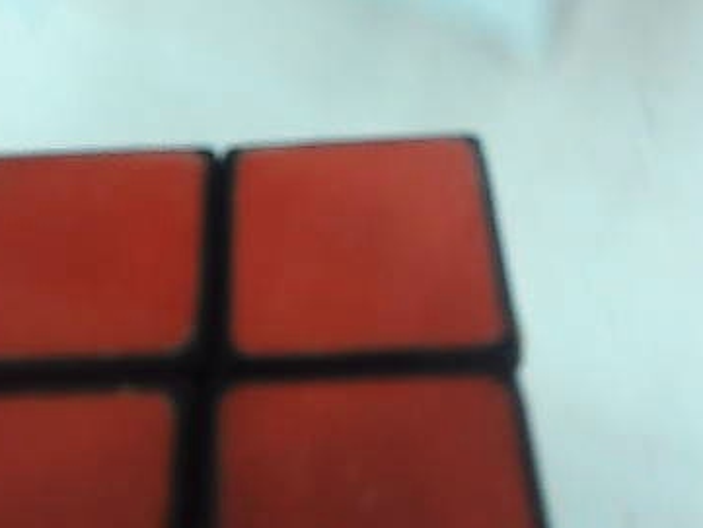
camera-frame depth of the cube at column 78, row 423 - 2.4 inches
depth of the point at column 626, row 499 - 7.6 inches
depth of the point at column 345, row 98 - 6.5 inches
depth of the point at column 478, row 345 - 2.6 inches
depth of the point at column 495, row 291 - 2.7 inches
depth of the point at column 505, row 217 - 6.6 inches
